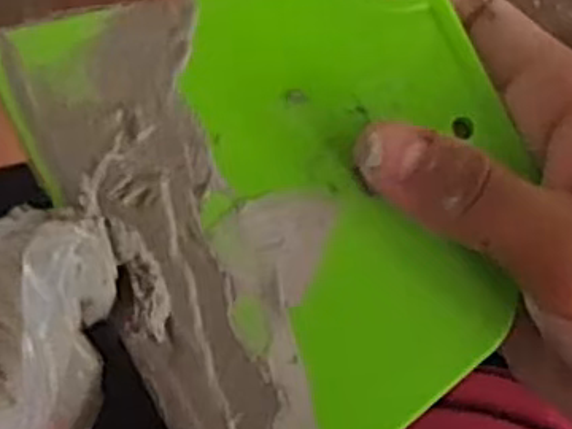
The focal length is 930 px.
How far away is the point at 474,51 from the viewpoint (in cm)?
23.4

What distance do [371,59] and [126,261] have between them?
0.08 m

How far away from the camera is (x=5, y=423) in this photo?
6.29 inches

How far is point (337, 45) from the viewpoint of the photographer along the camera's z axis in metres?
0.23

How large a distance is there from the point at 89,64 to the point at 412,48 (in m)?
0.08

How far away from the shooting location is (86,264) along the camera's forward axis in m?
0.20

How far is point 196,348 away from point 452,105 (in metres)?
0.09

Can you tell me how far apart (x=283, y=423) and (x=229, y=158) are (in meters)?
0.06

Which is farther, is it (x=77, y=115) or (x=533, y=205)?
(x=77, y=115)

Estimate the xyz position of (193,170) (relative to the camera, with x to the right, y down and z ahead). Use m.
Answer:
(-0.021, -0.010, 0.222)

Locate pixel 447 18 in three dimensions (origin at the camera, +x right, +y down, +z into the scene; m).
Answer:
(0.041, -0.050, 0.234)

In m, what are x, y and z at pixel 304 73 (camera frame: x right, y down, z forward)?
(0.005, -0.034, 0.227)

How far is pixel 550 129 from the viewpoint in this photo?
22.3 centimetres

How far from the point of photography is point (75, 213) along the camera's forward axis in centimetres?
20.7

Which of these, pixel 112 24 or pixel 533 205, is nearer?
pixel 533 205

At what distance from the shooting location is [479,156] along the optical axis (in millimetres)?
211

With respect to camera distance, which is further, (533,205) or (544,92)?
(544,92)

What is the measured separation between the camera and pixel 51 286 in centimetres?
18.6

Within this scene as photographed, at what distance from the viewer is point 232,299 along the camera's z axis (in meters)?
0.22

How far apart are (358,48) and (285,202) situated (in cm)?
4.3

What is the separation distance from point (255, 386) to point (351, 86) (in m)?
0.07
